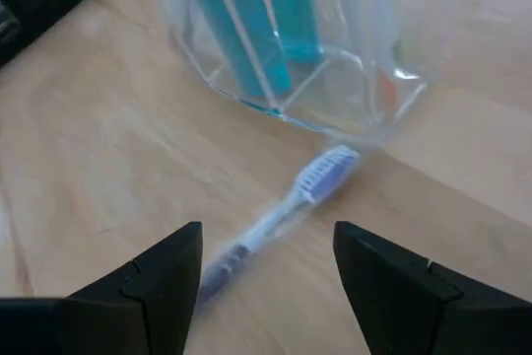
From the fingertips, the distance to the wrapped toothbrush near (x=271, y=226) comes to 0.041 meters.
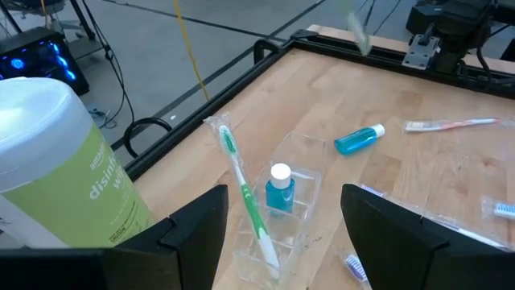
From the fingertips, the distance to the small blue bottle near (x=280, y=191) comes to 0.217 meters.
